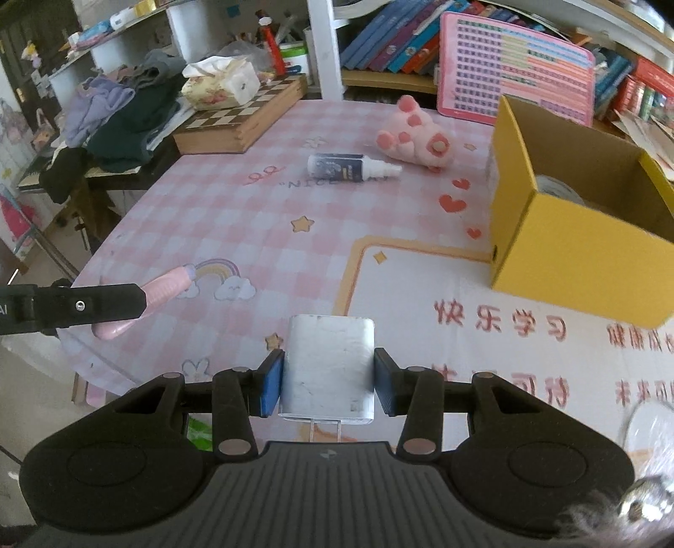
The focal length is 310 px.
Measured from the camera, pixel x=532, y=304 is 10.0 in away.
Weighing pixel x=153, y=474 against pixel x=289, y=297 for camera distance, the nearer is pixel x=153, y=474.
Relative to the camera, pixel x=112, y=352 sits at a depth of 10.7 in.
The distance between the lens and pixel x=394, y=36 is 19.0 in.
